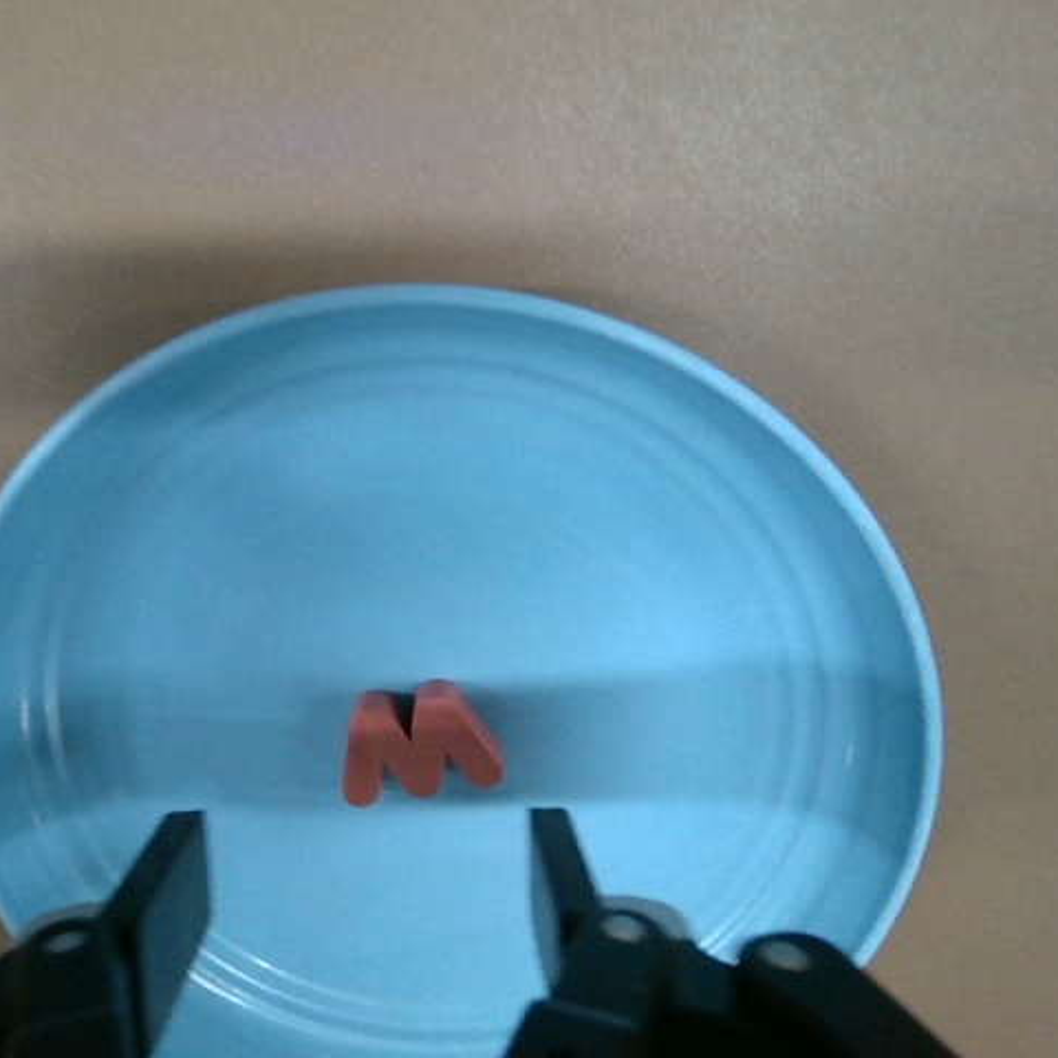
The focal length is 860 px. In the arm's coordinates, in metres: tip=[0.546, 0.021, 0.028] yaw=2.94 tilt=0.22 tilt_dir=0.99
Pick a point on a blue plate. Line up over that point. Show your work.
Blue plate: at (342, 494)
Where the gripper would land: (379, 783)
Error right in the image ≈ -0.007 m
Error up in the image ≈ 0.062 m
Image right, in the arm's axes = (cos(yaw), sin(yaw)) = (cos(2.94), sin(2.94)) = (-0.980, 0.200)
Image up, in the arm's axes = (-sin(yaw), cos(yaw)) = (-0.200, -0.980)
Move = error right * image right + error up * image up = -0.007 * (-0.980, 0.200) + 0.062 * (-0.200, -0.980) = (-0.006, -0.062) m
Goal = tip + move = (0.546, 0.021) + (-0.006, -0.062) = (0.540, -0.041) m
Distance to move = sqrt((-0.006)^2 + (-0.062)^2) = 0.062 m
Lined up already (within 0.02 m)? 0.062 >= 0.02, so no
